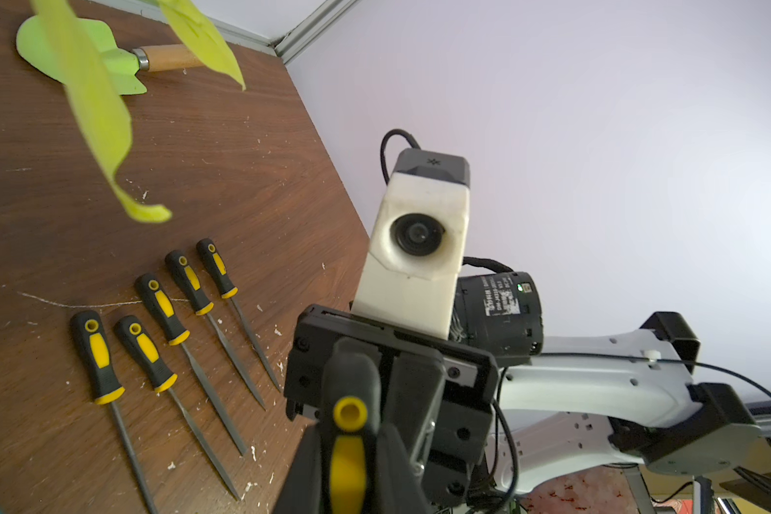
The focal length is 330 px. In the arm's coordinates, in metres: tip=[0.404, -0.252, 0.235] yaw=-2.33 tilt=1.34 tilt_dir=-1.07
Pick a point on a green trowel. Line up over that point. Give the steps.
Green trowel: pixel (155, 58)
Spot straight below the gripper: (49, 494)
Error right in the image ≈ -0.091 m (measured in the arm's xy plane; from this camera angle, the point appears right of the landing spot)
Error up in the image ≈ 0.350 m
Image right, in the arm's axes = (cos(yaw), sin(yaw)) = (cos(-2.33), sin(-2.33)) = (-0.688, -0.725)
Image up, in the arm's axes = (-sin(yaw), cos(yaw)) = (0.725, -0.688)
Move = error right * image right + error up * image up = -0.091 * (-0.688, -0.725) + 0.350 * (0.725, -0.688) = (0.316, -0.175) m
Target = tip + move = (0.404, -0.252) + (0.316, -0.175) = (0.720, -0.427) m
Distance to move = sqrt(0.316^2 + (-0.175)^2) = 0.361 m
Lined up to begin with (within 0.02 m)? 0.361 >= 0.02, so no
